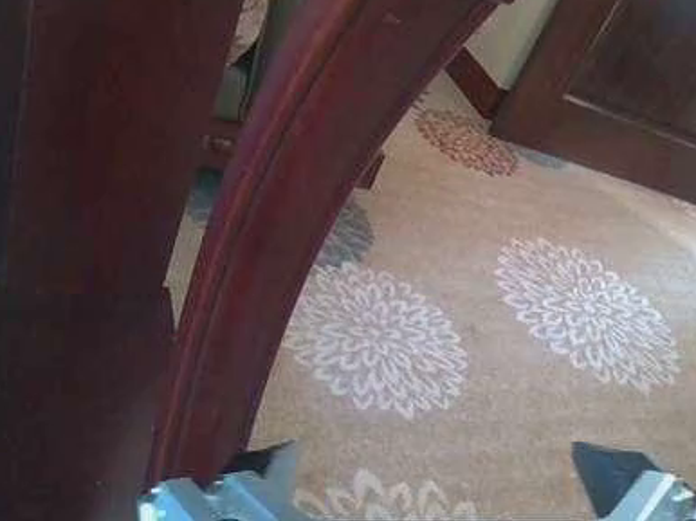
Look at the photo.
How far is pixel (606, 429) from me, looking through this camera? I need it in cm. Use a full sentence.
From the viewpoint of this photo, pixel (606, 429) is 115.9 cm away.
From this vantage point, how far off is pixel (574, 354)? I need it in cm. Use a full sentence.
The camera sees pixel (574, 354) at a depth of 129.5 cm.
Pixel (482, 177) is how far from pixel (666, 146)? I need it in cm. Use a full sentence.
Measured in 3D, the distance from pixel (666, 146) to pixel (482, 177) is 68.1 cm.
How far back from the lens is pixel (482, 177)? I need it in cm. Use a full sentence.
The estimated depth of pixel (482, 177) from the camera is 172.3 cm.
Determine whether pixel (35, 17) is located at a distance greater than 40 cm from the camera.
yes
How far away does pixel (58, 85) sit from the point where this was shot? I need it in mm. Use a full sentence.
Looking through the camera, pixel (58, 85) is about 696 mm away.
